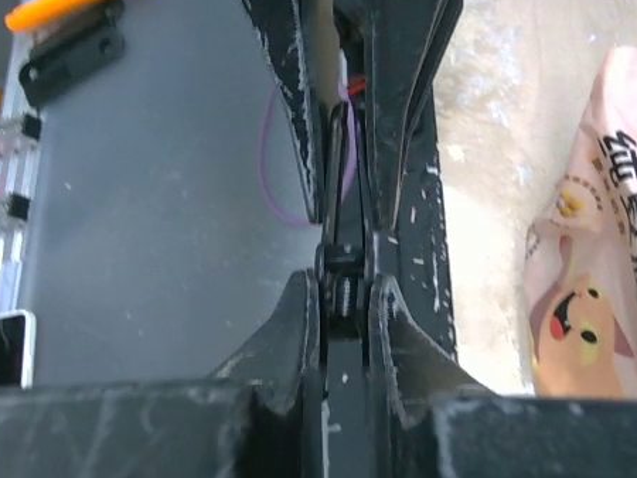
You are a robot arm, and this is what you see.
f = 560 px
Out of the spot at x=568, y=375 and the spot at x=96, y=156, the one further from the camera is the spot at x=96, y=156.
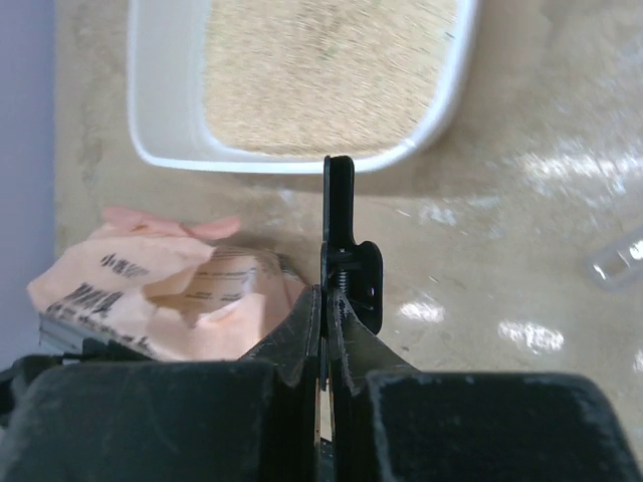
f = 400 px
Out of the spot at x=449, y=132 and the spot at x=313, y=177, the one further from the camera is the spot at x=313, y=177.
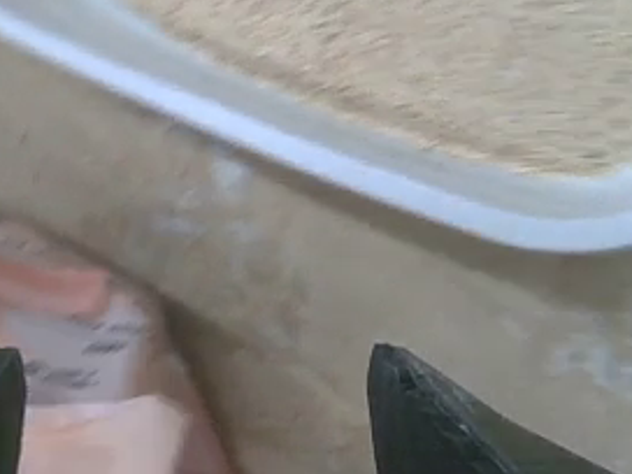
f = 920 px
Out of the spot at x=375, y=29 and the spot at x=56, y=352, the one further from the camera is the spot at x=375, y=29.
